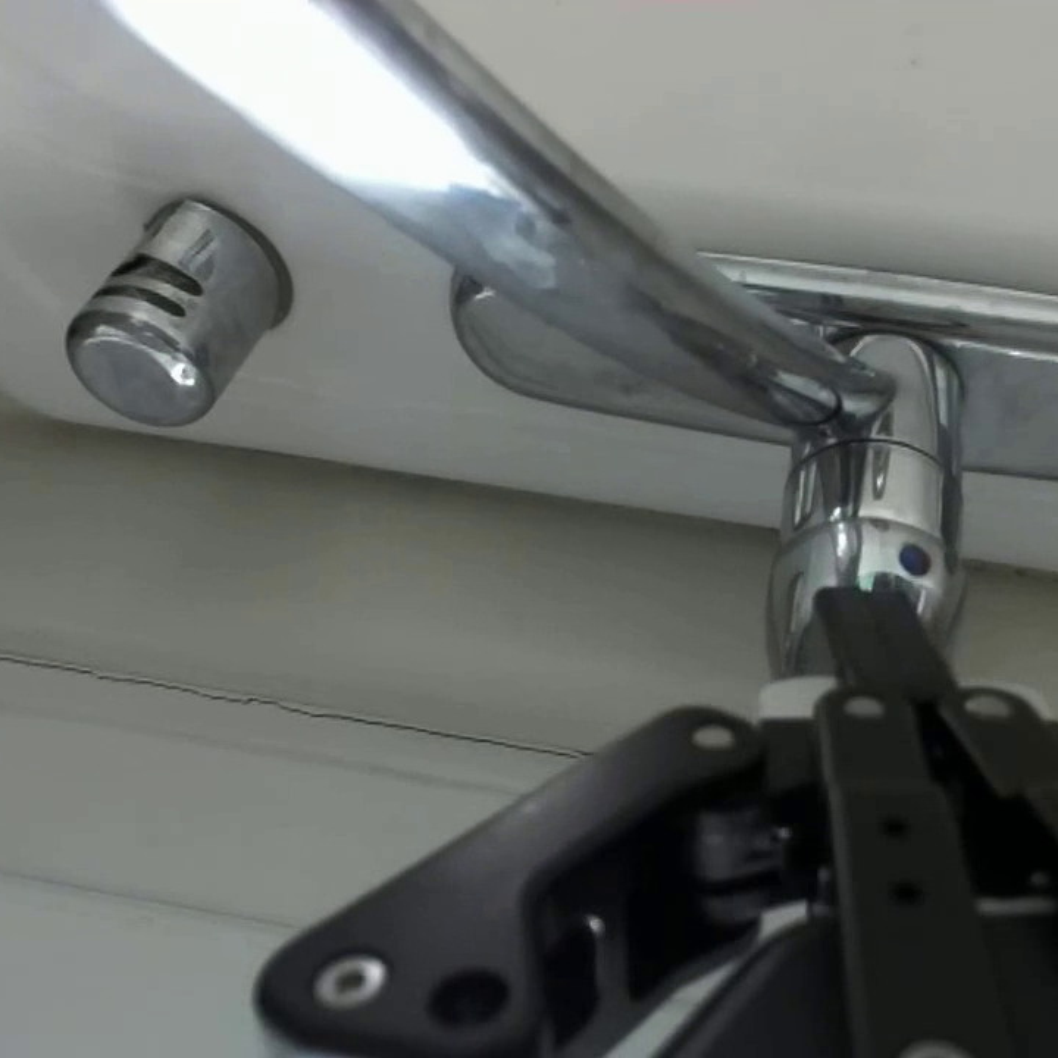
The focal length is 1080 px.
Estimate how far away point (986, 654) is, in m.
0.38
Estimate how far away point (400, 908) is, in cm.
9.3
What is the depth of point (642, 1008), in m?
0.11
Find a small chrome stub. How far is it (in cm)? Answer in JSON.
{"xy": [178, 318], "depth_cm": 29.7}
